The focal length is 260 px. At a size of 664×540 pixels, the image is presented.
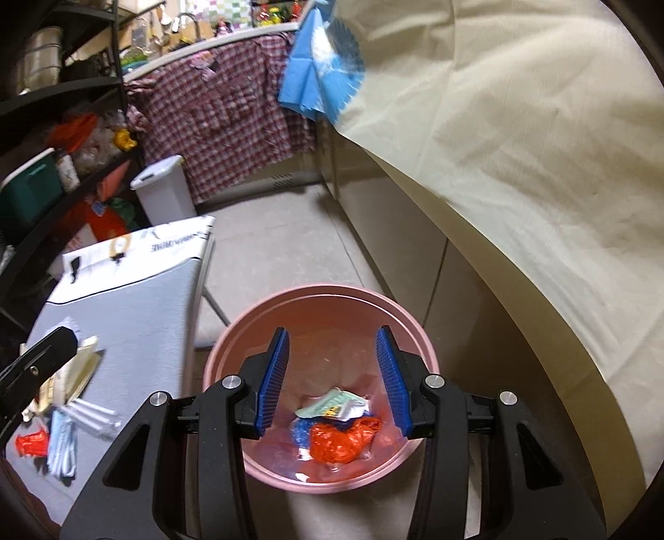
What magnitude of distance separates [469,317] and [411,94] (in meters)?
0.256

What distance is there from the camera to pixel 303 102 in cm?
61.4

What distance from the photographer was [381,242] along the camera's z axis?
54.9cm

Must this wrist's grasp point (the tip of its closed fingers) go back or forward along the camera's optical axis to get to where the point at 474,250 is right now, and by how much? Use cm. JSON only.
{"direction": "forward", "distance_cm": 2.8}

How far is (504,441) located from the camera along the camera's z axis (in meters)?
0.047

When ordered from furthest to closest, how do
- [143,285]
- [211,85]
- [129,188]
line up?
[129,188] > [211,85] > [143,285]

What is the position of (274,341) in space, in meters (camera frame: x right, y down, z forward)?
(-0.025, 0.030, 0.106)

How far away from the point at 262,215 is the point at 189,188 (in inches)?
15.96

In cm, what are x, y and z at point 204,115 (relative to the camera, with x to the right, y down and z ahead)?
(-54.4, -67.3, 83.9)

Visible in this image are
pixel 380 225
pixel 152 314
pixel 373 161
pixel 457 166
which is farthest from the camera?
pixel 380 225

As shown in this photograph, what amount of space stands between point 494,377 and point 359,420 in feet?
0.814

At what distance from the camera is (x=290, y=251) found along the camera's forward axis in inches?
34.09

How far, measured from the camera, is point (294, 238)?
2.997 ft

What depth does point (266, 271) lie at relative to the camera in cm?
79.9

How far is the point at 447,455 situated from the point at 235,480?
0.167 ft

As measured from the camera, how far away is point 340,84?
1.106 ft

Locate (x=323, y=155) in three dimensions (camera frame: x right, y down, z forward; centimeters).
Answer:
(-3.3, -46.5, 94.4)

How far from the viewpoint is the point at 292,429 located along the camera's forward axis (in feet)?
1.357

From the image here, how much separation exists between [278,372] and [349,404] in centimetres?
36.6

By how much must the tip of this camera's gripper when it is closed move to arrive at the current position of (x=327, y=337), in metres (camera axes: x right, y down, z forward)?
(-0.008, 0.062, 0.254)

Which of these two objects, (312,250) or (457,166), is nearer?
(457,166)

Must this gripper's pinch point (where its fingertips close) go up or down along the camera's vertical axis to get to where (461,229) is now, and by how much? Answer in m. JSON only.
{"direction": "up", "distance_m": 0.067}

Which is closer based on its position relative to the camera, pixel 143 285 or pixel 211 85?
pixel 143 285

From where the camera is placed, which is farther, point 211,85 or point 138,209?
point 138,209

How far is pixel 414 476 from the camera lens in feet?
1.108

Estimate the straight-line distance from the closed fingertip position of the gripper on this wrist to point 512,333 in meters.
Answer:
0.189

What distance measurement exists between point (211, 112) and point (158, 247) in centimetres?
82.2
